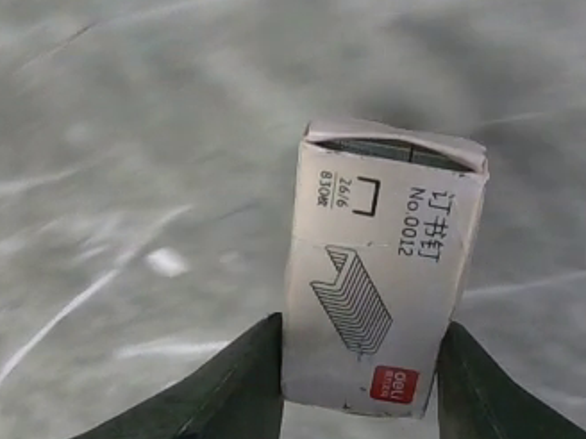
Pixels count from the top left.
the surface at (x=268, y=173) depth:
0.154 m
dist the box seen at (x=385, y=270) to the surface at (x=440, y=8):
0.051 m
